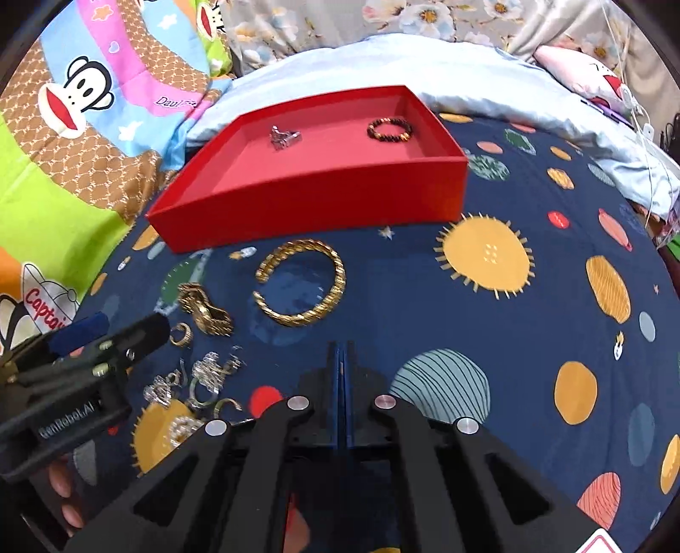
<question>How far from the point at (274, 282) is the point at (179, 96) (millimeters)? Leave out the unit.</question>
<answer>604</answer>
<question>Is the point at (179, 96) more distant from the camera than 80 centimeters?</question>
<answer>No</answer>
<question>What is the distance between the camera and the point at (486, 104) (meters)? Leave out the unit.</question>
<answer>0.265</answer>
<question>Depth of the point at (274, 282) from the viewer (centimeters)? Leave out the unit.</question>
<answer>16.6</answer>
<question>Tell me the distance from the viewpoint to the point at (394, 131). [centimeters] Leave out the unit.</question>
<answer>27.0</answer>
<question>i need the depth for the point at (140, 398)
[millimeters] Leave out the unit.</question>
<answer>131</answer>
